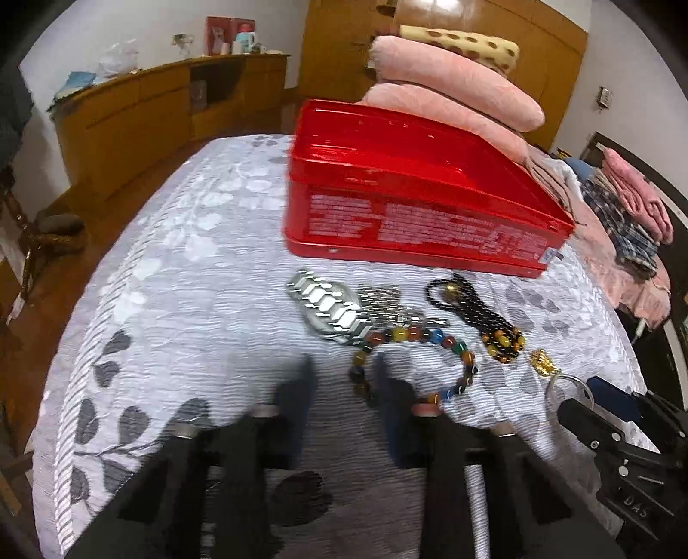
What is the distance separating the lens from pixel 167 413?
9.6 cm

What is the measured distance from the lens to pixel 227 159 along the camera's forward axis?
0.260 meters

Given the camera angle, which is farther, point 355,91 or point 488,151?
point 355,91

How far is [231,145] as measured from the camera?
292mm

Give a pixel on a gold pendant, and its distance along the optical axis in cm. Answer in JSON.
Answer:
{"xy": [543, 362], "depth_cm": 14.4}

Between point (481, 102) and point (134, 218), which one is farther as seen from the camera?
point (481, 102)

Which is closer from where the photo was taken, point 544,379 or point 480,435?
point 480,435

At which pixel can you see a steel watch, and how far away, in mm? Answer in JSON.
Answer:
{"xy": [331, 305], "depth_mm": 136}

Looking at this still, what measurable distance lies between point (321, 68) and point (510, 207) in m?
3.955

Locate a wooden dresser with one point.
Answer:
(142, 125)

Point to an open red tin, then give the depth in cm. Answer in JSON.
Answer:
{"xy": [409, 224], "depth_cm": 15.8}

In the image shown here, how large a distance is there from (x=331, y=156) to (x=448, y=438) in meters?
0.320

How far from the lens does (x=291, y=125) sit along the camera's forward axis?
1827 mm

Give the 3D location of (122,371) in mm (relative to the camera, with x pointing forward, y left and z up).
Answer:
(100, 119, -42)

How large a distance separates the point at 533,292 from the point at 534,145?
3.430m

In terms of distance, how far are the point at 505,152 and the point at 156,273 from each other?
3.434 ft

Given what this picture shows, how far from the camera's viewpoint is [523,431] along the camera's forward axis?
0.114m

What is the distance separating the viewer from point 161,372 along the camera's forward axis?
0.352 ft

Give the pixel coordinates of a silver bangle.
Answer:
(569, 378)

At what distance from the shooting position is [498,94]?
0.577 meters

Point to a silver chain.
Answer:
(383, 301)

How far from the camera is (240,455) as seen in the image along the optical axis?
2.37 inches

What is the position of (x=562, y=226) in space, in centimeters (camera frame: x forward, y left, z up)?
(15.8, -18.2, 5.5)
